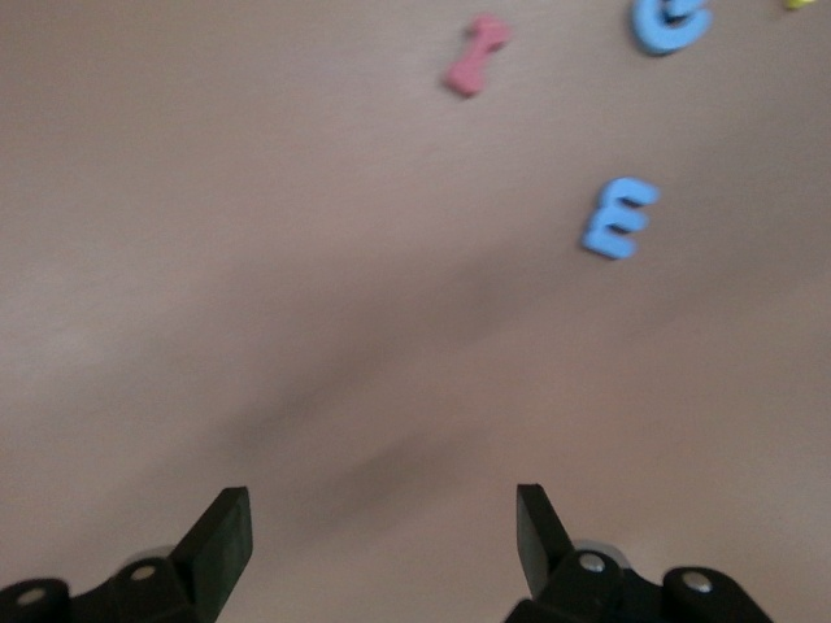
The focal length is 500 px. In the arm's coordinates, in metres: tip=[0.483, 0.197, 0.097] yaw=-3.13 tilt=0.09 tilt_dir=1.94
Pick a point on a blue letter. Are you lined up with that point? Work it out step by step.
Blue letter: at (613, 213)
Where the gripper would land: (389, 388)
Gap right in the image ≈ 0.112 m
Gap up in the image ≈ 0.089 m
Image right, in the arm's axes = (cos(yaw), sin(yaw)) = (cos(-3.13), sin(-3.13)) = (-1.000, -0.012)
Image up, in the arm's axes = (-sin(yaw), cos(yaw)) = (0.012, -1.000)
Move = gap right × image right + gap up × image up = 0.112 × (-1.000, -0.012) + 0.089 × (0.012, -1.000) = (-0.111, -0.090) m
Goal = tip + move = (0.483, 0.197) + (-0.111, -0.090) = (0.372, 0.107) m
Length of the move = √((-0.111)² + (-0.090)²) = 0.143 m
Lined up (within 0.02 m)? 0.143 ≥ 0.02, so no
